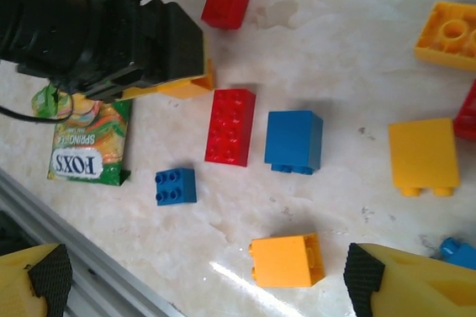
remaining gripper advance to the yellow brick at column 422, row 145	0.096 m.
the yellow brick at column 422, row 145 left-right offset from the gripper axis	Right: 0.122 m.
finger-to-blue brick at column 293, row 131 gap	0.153 m.
